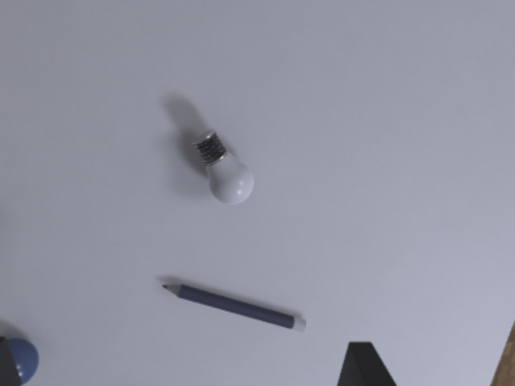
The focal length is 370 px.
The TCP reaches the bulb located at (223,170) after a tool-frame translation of 1.5 centimetres to the right, 0.8 centimetres up and 14.0 centimetres forward.
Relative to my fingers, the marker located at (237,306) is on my right.
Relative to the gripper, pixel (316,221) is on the right.
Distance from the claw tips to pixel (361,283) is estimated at 23.0 centimetres.
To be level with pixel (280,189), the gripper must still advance 16.4 centimetres.
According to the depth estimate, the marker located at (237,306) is 30.3 centimetres from the camera.
